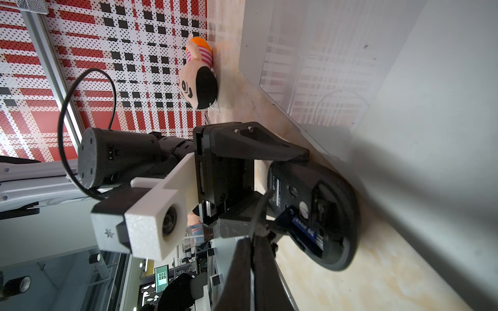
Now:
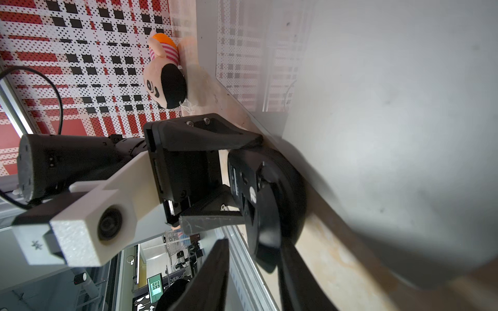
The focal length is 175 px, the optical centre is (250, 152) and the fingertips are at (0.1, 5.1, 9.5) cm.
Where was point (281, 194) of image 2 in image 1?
[341, 215]
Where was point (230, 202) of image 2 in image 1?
[268, 212]
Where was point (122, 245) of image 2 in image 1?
[176, 242]
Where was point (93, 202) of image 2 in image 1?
[159, 200]
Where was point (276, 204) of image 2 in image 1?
[333, 224]
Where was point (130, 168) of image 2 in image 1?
[181, 169]
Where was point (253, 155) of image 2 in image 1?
[303, 170]
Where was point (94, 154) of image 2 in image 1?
[143, 151]
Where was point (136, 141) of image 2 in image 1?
[177, 141]
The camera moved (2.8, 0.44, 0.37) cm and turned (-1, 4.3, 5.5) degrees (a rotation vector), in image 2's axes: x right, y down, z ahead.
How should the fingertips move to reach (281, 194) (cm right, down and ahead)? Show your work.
In image 1: (341, 215)
Lens distortion: small
With the camera's turn undone = (341, 215) rotated by (1, -4.3, -5.5) degrees = (330, 201)
Disparity in x = 330 - 281 = 49 px
Pixels from centre = 330 - 250 = 80 px
Depth = (focal length * move right - pixels from centre * move ahead) / disparity = (175 * 2.8 - 80 * 0.37) / 49 = (490 - 29.6) / 49 = 460.4 / 49 = 9.4 cm
Right of the camera ~ 1.7 cm
Down from the camera ~ 2.1 cm
From the fingertips = (right, down, depth) - fingertips = (1.7, 2.1, 9.4) - (0.1, 5.1, 9.5) = (1.6, -3.0, -0.1) cm
If I closed now, would that point be between the fingertips? no
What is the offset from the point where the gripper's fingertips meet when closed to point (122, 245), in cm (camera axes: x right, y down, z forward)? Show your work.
In image 1: (176, 242)
Lens distortion: small
With the camera's turn undone = (176, 242) rotated by (1, -4.3, -5.5) degrees = (170, 249)
Disparity in x = 170 - 122 = 48 px
Pixels from centre = 170 - 250 = -80 px
Depth = (focal length * move right - pixels from centre * move ahead) / disparity = (175 * 2.8 - (-80) * 0.37) / 48 = (490 - (-29.6)) / 48 = 519.6 / 48 = 10.8 cm
Right of the camera ~ -8.0 cm
Down from the camera ~ 5.4 cm
From the fingertips = (right, down, depth) - fingertips = (-8.0, 5.4, 10.8) - (0.1, 5.1, 9.5) = (-8.1, 0.3, 1.3) cm
If I closed now, would that point be between the fingertips? no
